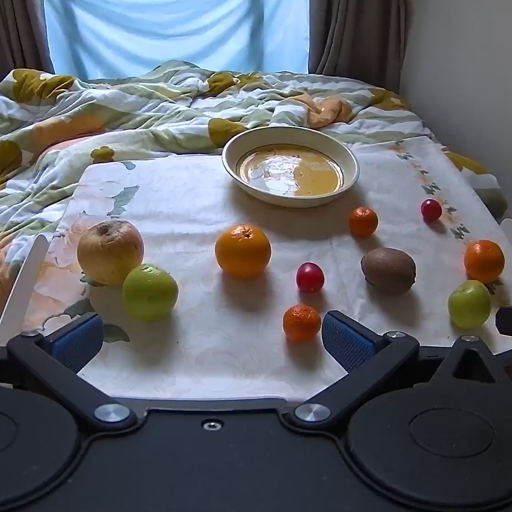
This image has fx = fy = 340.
Of the two objects, the small red fruit at pixel column 309, row 276 and the green apple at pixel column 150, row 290, the one with the shorter real length is the small red fruit.
If the bowl at pixel column 256, row 138 were picked up and set down at the green apple, it would have traveled across the image to the left.
To place the green apple at the orange at pixel column 241, row 247, the robot would have to move it horizontally to the right in the image.
the depth move for the bowl at pixel column 256, row 138 to reach the green apple, relative to the camera, is closer
Since the small red fruit at pixel column 309, row 276 won't move, the green apple must go to the right in the image to meet it.
Vertical direction of the small red fruit at pixel column 309, row 276 from the bowl at pixel column 256, row 138 in the frame: down
The bowl at pixel column 256, row 138 is the target; the vertical direction the green apple needs to travel in the image is up.
